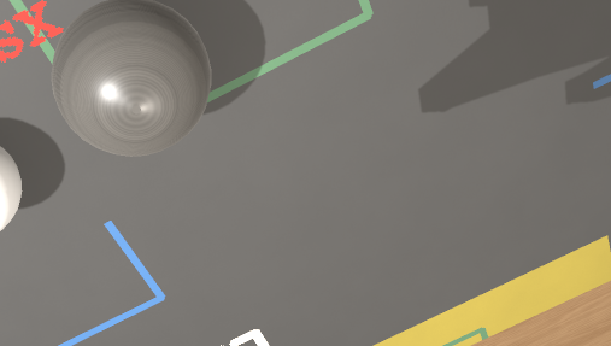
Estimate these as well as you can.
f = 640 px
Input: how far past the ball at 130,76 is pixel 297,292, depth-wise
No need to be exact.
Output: roughly 14 cm
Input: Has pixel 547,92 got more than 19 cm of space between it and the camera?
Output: yes
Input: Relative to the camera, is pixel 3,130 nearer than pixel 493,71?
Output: yes
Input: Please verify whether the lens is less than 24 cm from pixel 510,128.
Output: no
